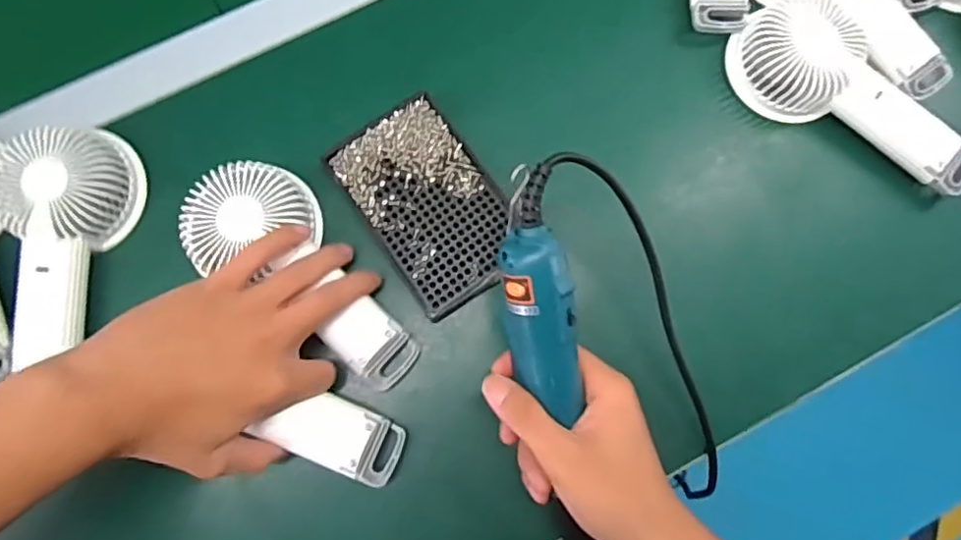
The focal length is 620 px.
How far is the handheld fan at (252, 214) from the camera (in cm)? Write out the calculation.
Edges: (184, 198), (419, 352)
Actual span ≈ 18.2 cm
Apparent span = sqrt((419 - 184)^2 + (352 - 198)^2) = 281 px
Distance = focal length * actual span / apparent span = 620 * 18.2 / 281 = 40.2 cm
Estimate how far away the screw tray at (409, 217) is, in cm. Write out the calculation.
Edges: (373, 121), (487, 289)
Actual span ≈ 14.1 cm
Apparent span = sqrt((487 - 373)^2 + (289 - 121)^2) = 203 px
Distance = focal length * actual span / apparent span = 620 * 14.1 / 203 = 43.1 cm
